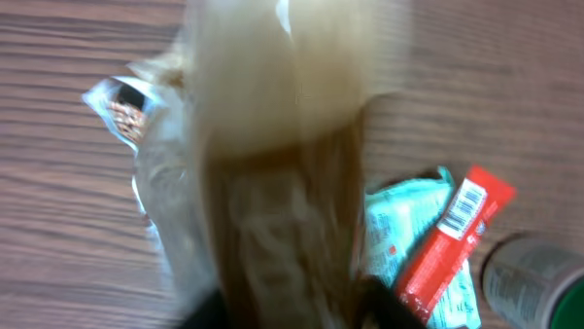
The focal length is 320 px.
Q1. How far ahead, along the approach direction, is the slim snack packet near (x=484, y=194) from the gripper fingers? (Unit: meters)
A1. 0.106 metres

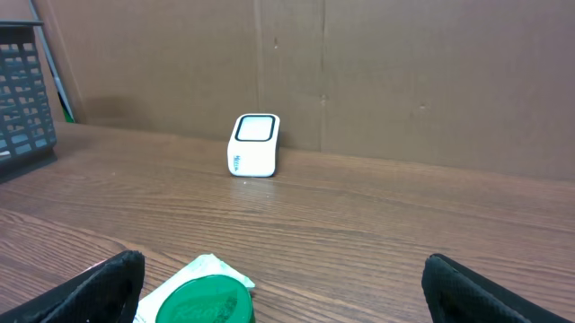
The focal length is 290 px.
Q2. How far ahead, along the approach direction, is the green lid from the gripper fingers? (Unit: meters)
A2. 0.076 metres

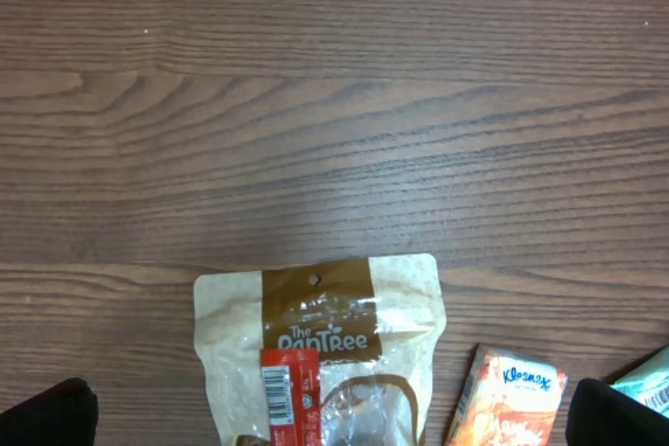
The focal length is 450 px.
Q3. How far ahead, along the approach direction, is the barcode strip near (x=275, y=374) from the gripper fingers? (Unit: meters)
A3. 0.124 metres

